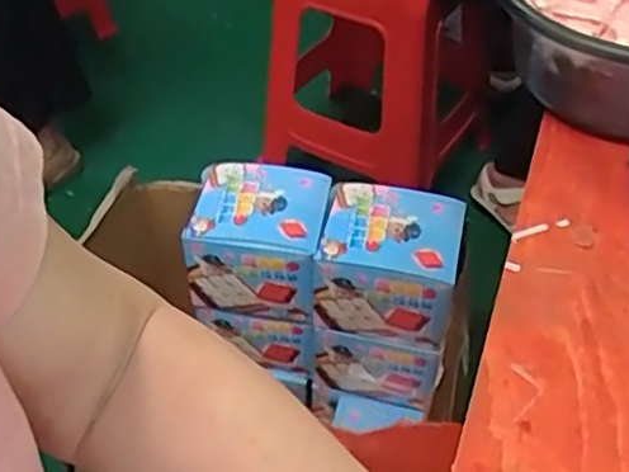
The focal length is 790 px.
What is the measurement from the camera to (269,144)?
157.9 centimetres

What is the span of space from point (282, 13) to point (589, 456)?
41.66 inches

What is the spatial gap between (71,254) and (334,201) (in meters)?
0.666

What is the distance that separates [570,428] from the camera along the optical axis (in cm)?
47.0

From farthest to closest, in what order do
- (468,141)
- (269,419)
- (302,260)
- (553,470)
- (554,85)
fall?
(468,141) > (302,260) > (554,85) > (553,470) > (269,419)

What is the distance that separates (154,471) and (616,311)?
337mm

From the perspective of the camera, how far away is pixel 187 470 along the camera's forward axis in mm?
321

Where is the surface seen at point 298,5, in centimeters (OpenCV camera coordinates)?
(-2.7, -38.7, 133.0)

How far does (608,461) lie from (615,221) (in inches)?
7.59

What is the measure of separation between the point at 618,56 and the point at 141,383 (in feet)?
1.368

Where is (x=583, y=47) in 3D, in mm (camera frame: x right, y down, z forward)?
(194, -136, 579)

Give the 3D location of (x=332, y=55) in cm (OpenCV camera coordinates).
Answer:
(4.0, -39.6, 173.5)

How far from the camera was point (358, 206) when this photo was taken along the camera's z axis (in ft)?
3.244

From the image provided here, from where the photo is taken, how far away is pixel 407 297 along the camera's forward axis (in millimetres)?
939

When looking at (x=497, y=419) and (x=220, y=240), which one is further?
(x=220, y=240)

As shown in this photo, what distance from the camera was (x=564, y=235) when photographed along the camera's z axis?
57.9 cm

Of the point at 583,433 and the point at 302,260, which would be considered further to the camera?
the point at 302,260

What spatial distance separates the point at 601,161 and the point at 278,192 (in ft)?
1.461

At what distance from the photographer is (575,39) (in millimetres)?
582

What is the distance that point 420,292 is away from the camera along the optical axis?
928 mm

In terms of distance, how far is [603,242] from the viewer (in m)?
0.572

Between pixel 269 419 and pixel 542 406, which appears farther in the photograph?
pixel 542 406

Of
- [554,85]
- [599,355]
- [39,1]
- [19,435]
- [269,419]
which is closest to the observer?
[19,435]
